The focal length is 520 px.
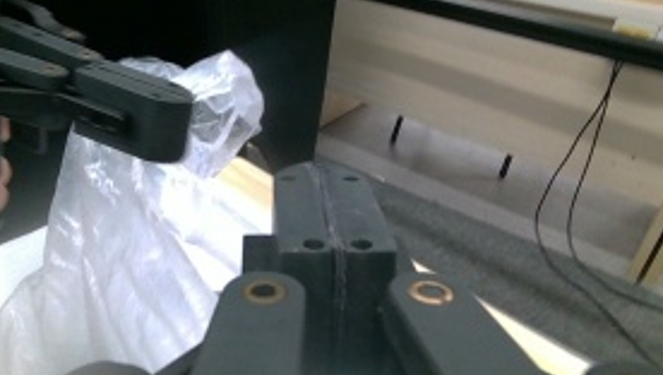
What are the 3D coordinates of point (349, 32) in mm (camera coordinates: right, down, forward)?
(56, -523, 1769)

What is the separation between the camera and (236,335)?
0.06 metres

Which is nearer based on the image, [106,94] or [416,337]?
[416,337]

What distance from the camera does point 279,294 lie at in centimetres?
7.0

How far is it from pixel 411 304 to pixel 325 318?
0.059 feet

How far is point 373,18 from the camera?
1695 millimetres

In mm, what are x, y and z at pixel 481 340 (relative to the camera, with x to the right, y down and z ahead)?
(17, 17, 61)

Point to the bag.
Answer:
(123, 248)

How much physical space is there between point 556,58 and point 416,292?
1.52m

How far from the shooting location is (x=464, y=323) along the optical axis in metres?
0.06

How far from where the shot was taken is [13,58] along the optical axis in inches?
6.65

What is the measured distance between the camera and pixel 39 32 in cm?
19.3

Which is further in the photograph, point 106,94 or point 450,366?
point 106,94

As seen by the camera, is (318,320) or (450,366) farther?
(318,320)

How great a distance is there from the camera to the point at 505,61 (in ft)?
4.97

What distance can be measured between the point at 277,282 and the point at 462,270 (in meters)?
1.55

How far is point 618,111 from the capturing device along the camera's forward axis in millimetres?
1406

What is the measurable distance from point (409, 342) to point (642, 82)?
150.6cm
